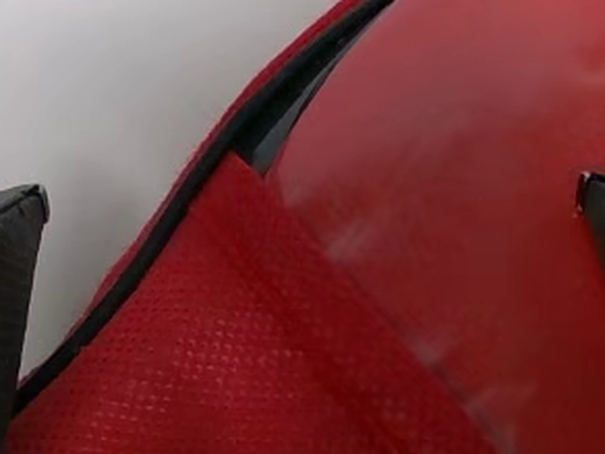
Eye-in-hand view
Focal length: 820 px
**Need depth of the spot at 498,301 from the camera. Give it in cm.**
10.2 centimeters

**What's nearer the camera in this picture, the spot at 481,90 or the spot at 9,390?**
the spot at 9,390

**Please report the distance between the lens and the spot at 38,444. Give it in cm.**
9.3 centimeters

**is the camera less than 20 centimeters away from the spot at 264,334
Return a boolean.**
true

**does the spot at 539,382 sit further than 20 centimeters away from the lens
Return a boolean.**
false

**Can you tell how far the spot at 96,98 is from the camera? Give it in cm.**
14.5 centimeters

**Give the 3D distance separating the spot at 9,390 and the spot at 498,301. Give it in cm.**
5.7 centimeters

